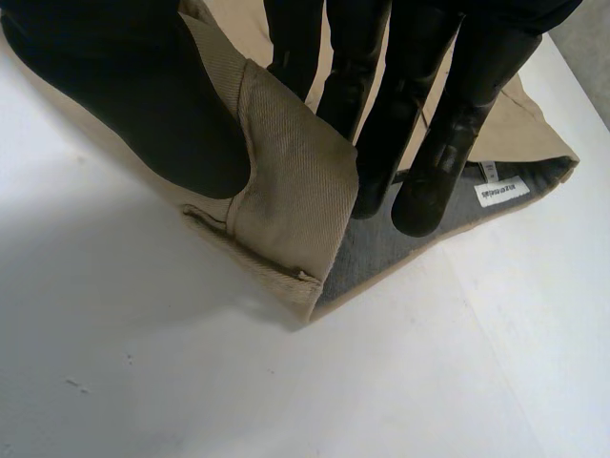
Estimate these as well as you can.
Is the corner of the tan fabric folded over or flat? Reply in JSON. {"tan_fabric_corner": "folded over"}
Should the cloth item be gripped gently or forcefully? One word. Gently
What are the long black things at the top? They are the fingers of a robotic hand.
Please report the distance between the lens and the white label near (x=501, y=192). 303 millimetres
